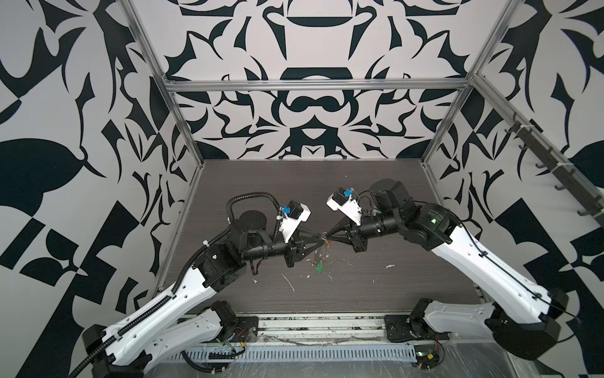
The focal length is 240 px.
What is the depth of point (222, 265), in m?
0.477
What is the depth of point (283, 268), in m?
0.880
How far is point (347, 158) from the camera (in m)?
1.274
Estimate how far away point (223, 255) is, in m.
0.494
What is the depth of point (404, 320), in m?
0.760
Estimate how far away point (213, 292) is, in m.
0.470
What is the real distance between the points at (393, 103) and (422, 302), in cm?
77.3
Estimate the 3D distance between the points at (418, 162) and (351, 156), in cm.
35.3
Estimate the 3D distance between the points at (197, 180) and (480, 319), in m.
1.180
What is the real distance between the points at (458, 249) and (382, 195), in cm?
16.1
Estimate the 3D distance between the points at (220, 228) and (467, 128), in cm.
100.4
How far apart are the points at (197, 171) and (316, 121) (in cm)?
67.5
